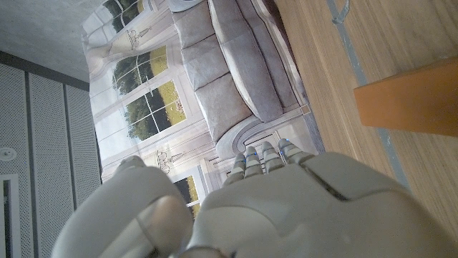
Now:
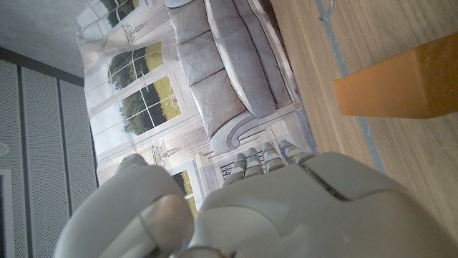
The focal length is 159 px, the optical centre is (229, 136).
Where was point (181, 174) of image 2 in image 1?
[186, 180]
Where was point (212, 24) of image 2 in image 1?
[217, 27]
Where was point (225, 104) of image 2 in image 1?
[230, 109]
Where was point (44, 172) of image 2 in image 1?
[50, 176]
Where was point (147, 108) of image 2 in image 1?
[151, 113]
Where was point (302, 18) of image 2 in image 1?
[311, 20]
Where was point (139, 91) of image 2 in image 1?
[144, 96]
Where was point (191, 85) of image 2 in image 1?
[196, 90]
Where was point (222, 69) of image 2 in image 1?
[228, 73]
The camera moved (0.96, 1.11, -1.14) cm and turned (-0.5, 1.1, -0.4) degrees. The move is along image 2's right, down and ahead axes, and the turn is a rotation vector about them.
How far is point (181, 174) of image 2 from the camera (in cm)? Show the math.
In image 1: (186, 180)
Lens distortion: small
Corrected for the turn = (186, 180) rotated by (0.5, -1.1, 0.4) degrees = (183, 178)
Disparity in y = 178 − 174 = 4 px, too small to triangulate
Depth ≈ 57.8 cm
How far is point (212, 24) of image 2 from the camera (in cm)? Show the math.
In image 1: (217, 27)
Lens distortion: small, but non-square pixels can throw off triangulation
Depth ≈ 62.1 cm
